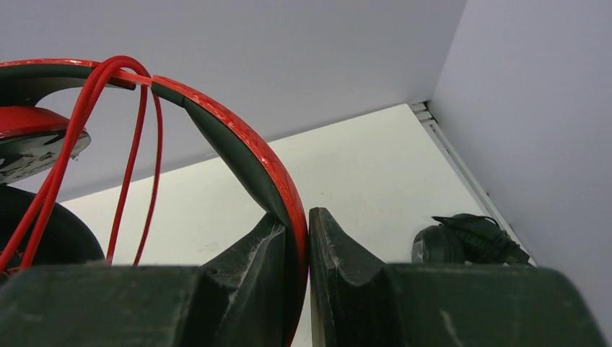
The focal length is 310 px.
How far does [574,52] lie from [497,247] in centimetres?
28.7

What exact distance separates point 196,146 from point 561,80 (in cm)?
64.6

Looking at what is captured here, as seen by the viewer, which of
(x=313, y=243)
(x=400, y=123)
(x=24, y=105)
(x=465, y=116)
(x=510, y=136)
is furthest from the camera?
(x=400, y=123)

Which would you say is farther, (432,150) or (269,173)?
(432,150)

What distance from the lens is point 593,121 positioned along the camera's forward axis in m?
0.417

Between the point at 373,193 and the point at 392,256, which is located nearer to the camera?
the point at 392,256

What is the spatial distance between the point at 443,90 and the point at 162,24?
0.588 metres

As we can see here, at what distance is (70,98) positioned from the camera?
495mm

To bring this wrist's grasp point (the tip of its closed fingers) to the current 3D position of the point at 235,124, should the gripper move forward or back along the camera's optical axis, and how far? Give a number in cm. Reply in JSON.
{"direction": "back", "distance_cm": 3.0}

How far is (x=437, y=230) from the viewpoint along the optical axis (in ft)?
1.598

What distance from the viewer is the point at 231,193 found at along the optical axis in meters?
0.653

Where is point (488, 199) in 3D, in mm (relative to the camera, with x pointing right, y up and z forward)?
(375, -53, 629)

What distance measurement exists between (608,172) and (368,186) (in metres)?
0.358

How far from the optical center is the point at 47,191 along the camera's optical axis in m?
0.129

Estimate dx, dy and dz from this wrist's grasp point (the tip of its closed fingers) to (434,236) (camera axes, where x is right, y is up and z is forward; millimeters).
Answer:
(205, -79, 333)

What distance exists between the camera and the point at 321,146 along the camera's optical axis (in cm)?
70.3

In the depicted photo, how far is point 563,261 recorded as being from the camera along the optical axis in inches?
20.53

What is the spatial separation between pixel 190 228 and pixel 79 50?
0.347 meters

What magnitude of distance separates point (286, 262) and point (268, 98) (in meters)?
0.543

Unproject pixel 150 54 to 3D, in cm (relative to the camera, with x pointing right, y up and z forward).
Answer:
(-23.7, 18.3, 48.1)

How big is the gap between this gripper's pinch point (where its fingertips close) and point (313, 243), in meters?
0.043

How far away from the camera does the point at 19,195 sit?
0.160 meters

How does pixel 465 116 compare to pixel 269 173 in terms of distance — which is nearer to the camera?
pixel 269 173

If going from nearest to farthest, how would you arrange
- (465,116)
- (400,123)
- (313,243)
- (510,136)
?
(313,243) → (510,136) → (465,116) → (400,123)

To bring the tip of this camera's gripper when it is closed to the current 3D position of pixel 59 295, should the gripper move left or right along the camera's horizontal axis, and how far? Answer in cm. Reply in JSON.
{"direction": "left", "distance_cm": 2.1}

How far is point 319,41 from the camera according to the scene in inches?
21.65

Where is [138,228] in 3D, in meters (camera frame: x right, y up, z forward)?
(-0.332, -0.110, 0.624)
